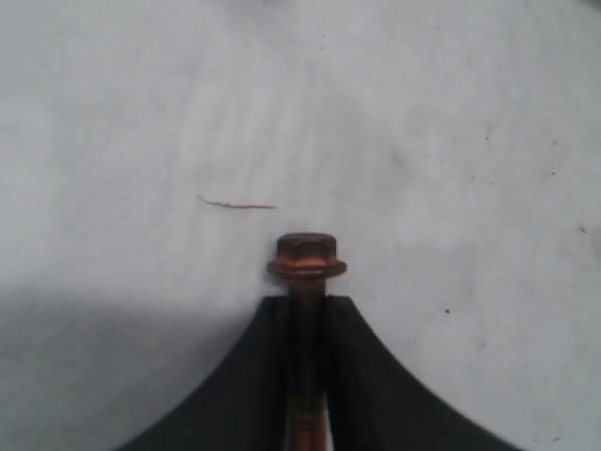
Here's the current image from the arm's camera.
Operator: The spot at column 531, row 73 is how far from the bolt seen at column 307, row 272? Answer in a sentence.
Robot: The spot at column 531, row 73 lies at a distance from the bolt seen at column 307, row 272 of about 11.5 cm.
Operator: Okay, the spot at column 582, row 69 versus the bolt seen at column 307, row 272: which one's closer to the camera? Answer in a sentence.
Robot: Of the spot at column 582, row 69 and the bolt seen at column 307, row 272, the shallower in depth is the bolt seen at column 307, row 272.
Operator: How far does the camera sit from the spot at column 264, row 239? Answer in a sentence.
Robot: By my estimate, the spot at column 264, row 239 is 11.5 cm from the camera.
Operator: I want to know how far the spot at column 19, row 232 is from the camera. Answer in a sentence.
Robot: The distance from the camera to the spot at column 19, row 232 comes out to 9.1 cm.
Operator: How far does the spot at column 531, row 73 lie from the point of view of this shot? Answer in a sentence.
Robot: The camera is separated from the spot at column 531, row 73 by 16.5 cm.
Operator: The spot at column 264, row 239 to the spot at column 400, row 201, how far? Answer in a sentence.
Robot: Taking depth into account, the spot at column 264, row 239 and the spot at column 400, row 201 are 4.4 cm apart.
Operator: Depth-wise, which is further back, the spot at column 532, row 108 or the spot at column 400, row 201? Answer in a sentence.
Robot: From the camera's viewpoint, the farther of the spot at column 532, row 108 and the spot at column 400, row 201 is the spot at column 532, row 108.
